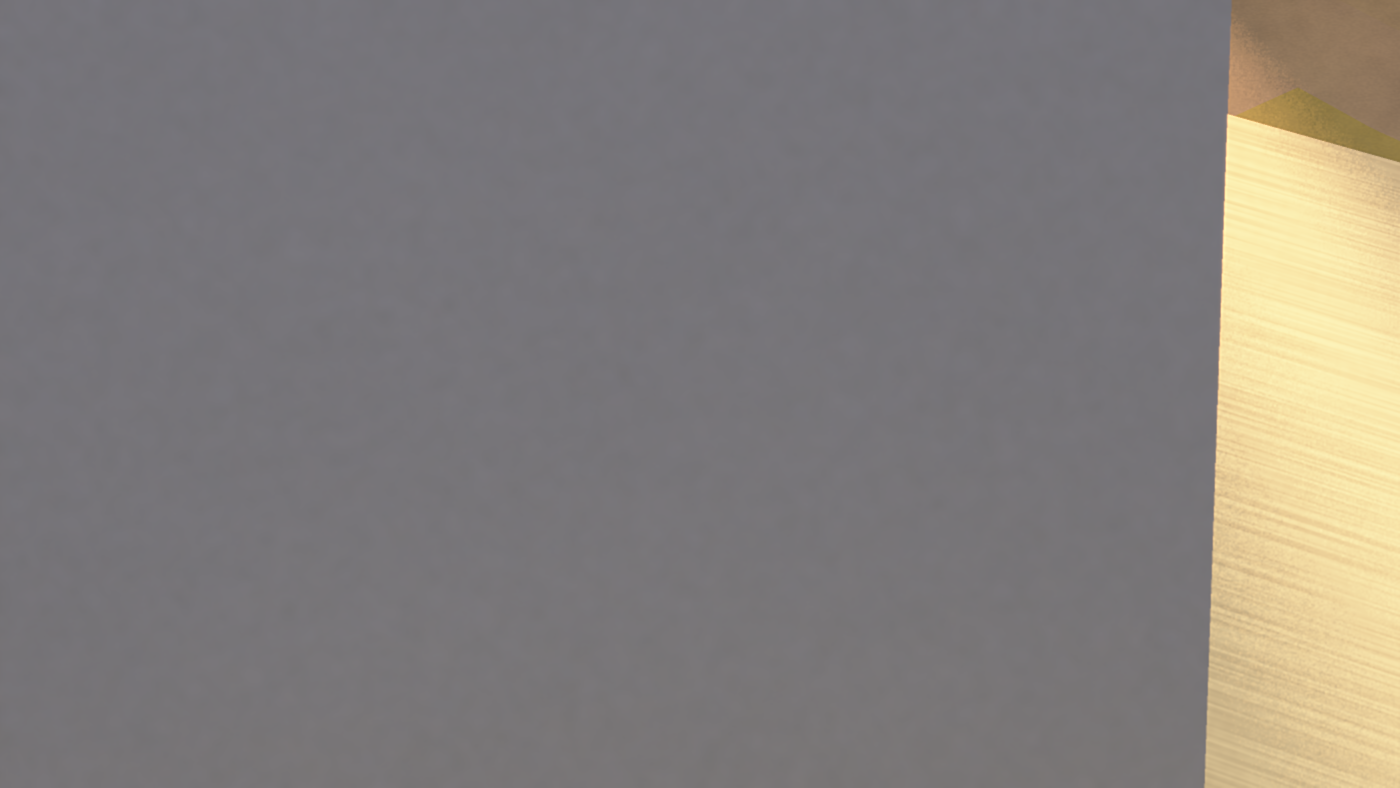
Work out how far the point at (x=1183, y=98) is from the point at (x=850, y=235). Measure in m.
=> 0.048
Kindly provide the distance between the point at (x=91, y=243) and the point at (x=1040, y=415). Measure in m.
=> 0.134
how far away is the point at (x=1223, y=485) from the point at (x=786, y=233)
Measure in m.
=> 0.186
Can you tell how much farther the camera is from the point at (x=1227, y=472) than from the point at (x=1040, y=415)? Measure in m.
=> 0.148
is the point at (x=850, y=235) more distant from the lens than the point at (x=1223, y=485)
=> no
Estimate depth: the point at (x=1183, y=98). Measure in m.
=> 0.657
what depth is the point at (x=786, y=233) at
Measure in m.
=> 0.661
